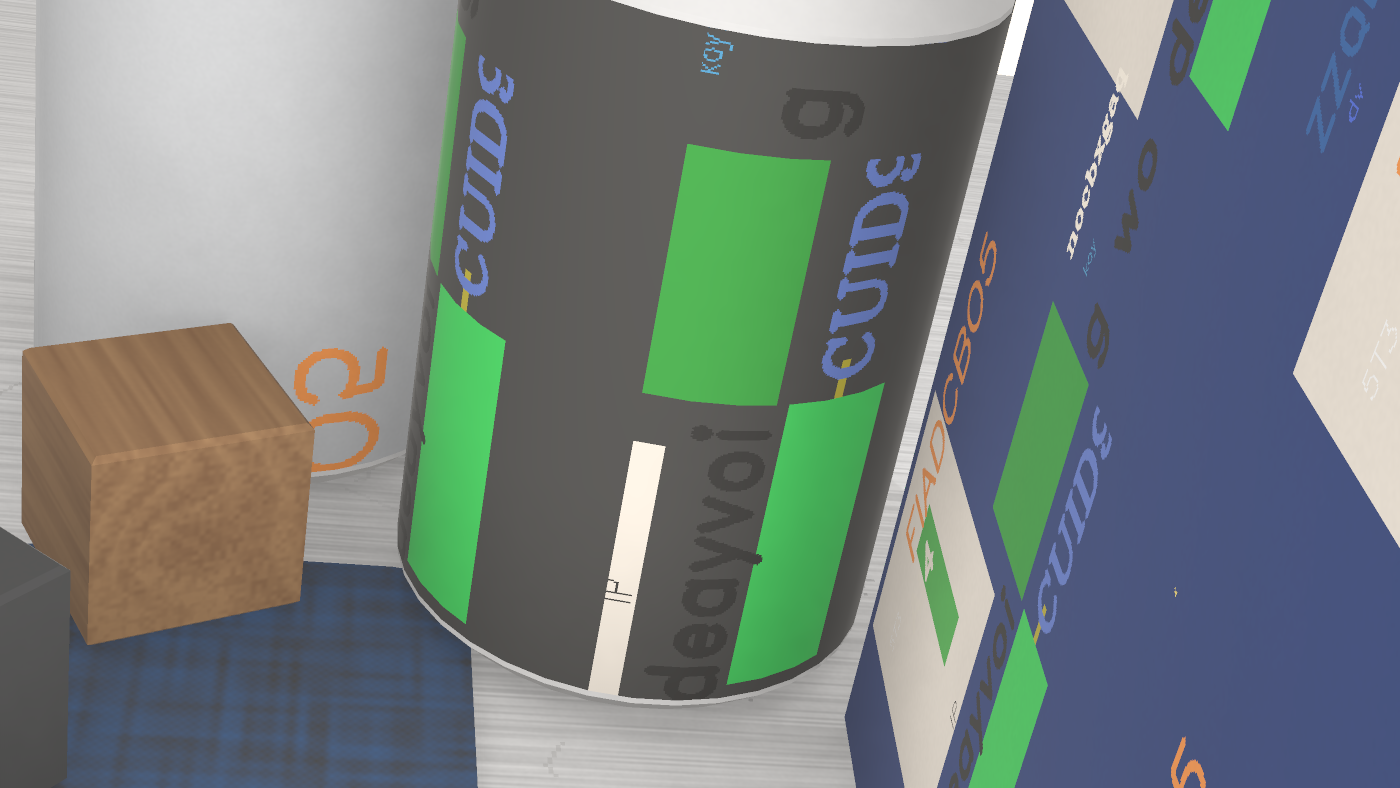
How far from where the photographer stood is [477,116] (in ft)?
0.847

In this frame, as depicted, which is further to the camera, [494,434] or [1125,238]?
[494,434]

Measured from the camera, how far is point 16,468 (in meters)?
0.317

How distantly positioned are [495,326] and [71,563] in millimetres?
71

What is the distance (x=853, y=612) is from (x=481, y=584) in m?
0.059

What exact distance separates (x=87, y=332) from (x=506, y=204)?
3.62 inches

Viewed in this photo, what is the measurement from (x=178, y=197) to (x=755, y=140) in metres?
0.100

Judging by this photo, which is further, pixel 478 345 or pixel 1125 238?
pixel 478 345

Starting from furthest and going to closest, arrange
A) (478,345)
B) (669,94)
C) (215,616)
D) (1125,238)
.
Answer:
(215,616) > (478,345) > (669,94) > (1125,238)

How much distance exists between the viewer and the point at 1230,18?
17.6cm

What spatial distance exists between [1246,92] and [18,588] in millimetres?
151

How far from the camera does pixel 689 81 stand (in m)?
0.238

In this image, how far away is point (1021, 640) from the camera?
214 mm

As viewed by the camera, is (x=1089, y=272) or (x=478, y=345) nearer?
(x=1089, y=272)

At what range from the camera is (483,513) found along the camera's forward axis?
27.8 cm

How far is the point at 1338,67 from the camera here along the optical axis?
15.2 cm

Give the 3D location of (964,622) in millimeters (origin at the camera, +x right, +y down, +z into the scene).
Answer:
(32, 27, 238)

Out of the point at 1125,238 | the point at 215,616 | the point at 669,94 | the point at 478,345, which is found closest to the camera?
the point at 1125,238

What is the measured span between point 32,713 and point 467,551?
6.4 cm

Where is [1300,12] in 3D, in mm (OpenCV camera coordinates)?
(49, -31, 161)

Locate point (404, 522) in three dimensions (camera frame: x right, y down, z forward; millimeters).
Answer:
(-45, 19, 300)

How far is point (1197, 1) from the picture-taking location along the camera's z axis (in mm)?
185

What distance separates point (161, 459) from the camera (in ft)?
0.885
